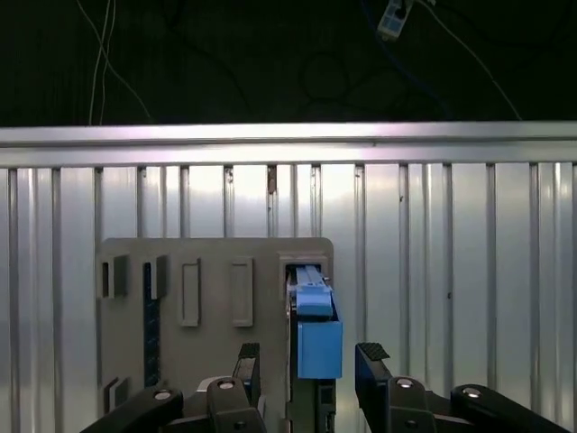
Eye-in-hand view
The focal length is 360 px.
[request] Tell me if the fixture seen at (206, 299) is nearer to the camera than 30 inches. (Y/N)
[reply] Y.
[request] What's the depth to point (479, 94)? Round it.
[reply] 46 inches.
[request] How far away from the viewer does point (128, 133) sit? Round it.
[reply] 13 inches.
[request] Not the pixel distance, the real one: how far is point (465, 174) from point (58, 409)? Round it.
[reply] 17 inches.
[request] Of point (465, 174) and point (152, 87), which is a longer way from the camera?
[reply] Point (152, 87).
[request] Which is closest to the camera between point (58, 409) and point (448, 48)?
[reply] Point (58, 409).
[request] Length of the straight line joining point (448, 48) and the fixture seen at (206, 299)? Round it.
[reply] 48 inches.
